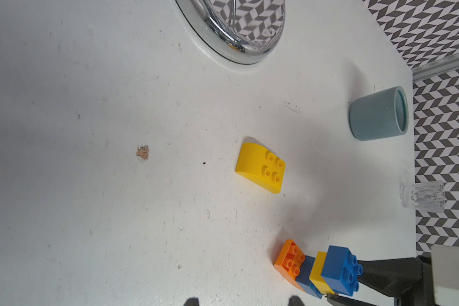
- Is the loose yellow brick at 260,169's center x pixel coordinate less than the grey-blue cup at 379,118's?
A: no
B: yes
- B: yes
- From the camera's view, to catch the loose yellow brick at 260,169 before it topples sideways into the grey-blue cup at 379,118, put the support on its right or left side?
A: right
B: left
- A: right
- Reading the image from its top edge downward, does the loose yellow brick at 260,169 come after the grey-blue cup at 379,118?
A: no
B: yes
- B: yes
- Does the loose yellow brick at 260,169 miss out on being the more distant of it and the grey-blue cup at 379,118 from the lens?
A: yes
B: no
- A: yes
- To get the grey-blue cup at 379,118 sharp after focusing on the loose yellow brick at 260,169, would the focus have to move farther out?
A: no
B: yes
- B: yes
